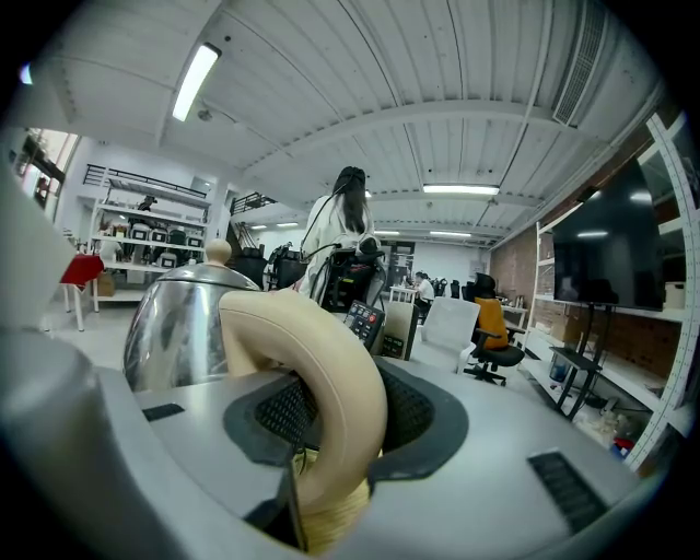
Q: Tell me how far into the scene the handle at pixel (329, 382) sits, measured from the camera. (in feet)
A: 0.2
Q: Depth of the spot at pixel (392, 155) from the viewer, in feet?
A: 7.5
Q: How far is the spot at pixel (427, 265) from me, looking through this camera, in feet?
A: 16.0
